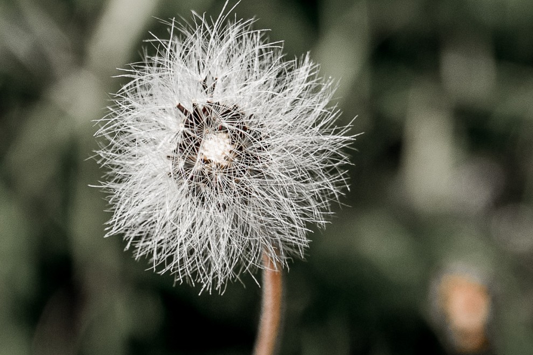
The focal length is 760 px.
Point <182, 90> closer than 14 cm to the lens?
Yes.
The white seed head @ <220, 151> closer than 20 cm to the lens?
Yes.
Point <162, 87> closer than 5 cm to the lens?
No.
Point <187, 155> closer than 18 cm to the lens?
Yes.
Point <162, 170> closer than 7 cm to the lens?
No.
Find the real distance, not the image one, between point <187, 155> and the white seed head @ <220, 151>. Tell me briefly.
The distance from point <187, 155> to the white seed head @ <220, 151> is 0.004 m.
